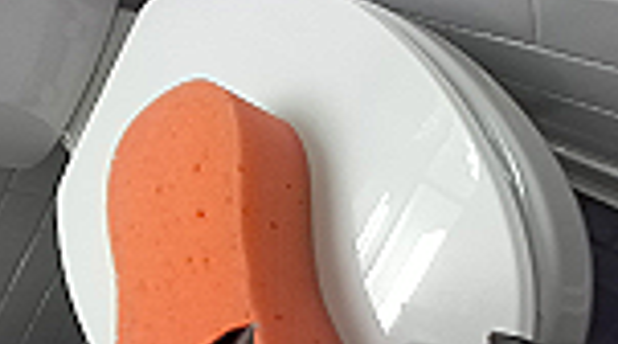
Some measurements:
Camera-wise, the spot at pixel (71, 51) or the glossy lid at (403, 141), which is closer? glossy lid at (403, 141)
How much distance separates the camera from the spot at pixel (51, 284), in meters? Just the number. 0.790
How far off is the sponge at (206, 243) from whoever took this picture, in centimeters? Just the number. 16.9
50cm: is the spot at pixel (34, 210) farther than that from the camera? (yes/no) Yes
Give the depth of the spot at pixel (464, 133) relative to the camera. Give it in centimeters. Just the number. 17.7
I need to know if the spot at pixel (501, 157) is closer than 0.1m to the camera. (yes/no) No
